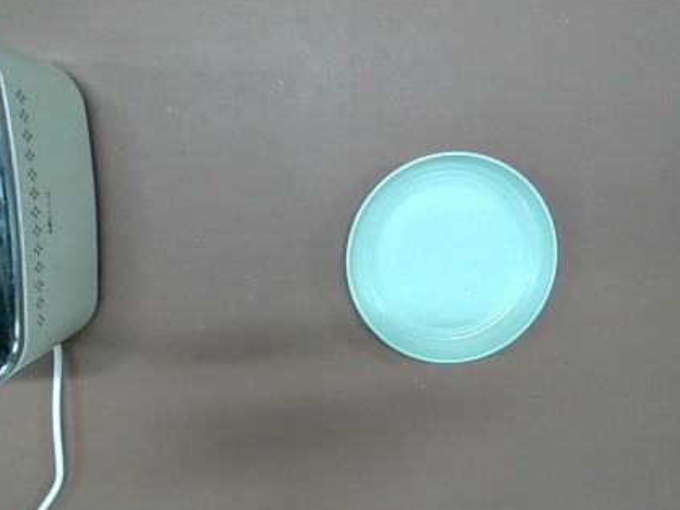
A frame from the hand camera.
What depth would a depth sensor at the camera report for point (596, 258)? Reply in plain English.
Close to 62.2 centimeters.
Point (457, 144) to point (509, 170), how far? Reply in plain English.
Estimated: 5.4 centimeters.
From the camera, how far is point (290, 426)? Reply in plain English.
Roughly 62.7 centimeters from the viewpoint.
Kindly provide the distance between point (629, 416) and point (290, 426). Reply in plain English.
Best guess: 35.2 centimeters.
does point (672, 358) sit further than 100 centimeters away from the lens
no
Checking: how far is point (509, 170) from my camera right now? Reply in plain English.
Its depth is about 58.7 centimeters.
